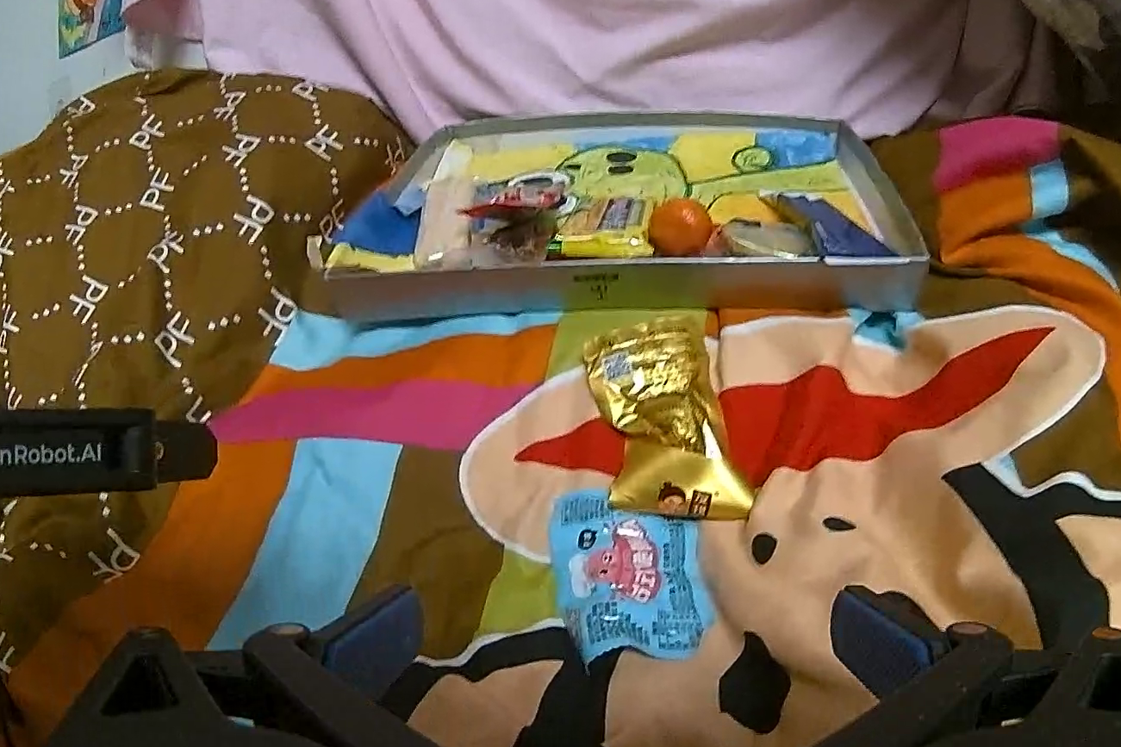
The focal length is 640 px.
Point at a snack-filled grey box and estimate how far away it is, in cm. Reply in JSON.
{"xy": [614, 146], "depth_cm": 50.0}
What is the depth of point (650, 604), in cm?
24.5
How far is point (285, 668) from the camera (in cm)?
7.3
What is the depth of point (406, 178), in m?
0.44
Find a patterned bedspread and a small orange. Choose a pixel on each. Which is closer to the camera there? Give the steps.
Patterned bedspread: pixel (1045, 454), depth ≈ 20.4 cm
Small orange: pixel (681, 225), depth ≈ 34.6 cm
Compare the depths: 20.4 < 34.6
Closer: patterned bedspread
